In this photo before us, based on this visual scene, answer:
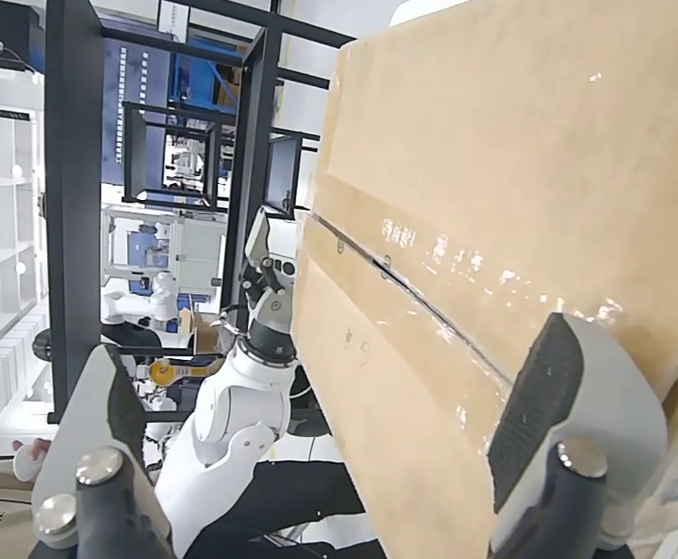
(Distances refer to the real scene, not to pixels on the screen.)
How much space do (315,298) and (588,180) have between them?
0.245 m

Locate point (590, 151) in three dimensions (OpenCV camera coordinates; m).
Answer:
(0.064, -0.032, 0.109)

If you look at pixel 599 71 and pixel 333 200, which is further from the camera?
pixel 333 200

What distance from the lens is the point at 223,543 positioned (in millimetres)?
796

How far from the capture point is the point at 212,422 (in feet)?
1.527

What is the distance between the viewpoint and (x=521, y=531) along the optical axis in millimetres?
63

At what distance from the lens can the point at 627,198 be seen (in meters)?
0.103

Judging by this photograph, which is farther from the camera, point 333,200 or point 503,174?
point 333,200

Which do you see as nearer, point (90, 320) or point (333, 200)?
point (333, 200)

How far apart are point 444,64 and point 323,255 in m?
0.176

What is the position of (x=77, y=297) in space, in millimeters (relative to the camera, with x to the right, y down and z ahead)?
(-510, 42, 831)

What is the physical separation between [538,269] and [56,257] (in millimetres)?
817

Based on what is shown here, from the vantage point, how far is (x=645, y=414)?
0.070 meters

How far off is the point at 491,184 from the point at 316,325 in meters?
0.210

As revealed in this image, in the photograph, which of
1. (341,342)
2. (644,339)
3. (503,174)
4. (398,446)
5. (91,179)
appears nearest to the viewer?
(644,339)

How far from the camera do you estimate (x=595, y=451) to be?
0.065 meters

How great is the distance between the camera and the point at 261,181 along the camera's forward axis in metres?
0.797

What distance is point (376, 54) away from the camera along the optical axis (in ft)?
0.832

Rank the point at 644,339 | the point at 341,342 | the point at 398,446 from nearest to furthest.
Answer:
1. the point at 644,339
2. the point at 398,446
3. the point at 341,342

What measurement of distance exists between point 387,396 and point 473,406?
77mm

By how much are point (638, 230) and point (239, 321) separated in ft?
1.395

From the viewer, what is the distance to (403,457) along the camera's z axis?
7.57 inches

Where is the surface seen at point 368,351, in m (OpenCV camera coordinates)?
(0.014, 0.042, 0.232)
